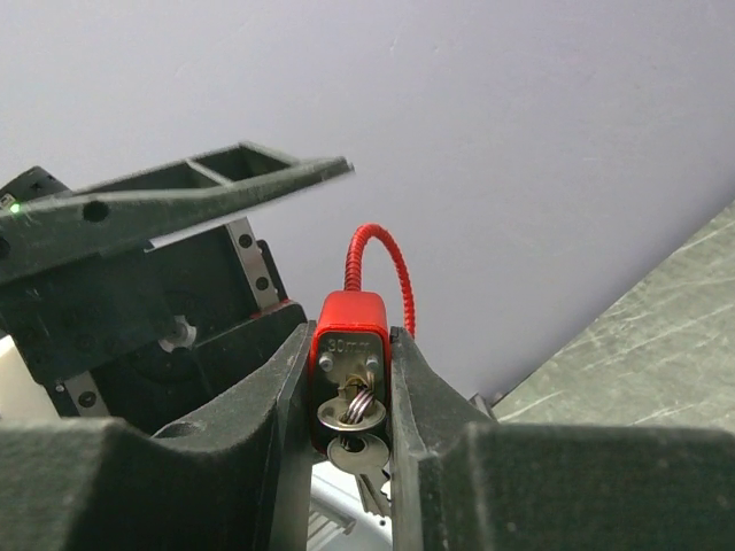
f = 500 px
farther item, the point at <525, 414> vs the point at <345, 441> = the point at <525, 414>
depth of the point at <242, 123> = 601 millimetres
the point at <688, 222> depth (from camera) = 690 millimetres
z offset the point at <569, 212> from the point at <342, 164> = 527 millimetres
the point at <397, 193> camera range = 648 millimetres
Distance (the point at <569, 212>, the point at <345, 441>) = 633 millimetres
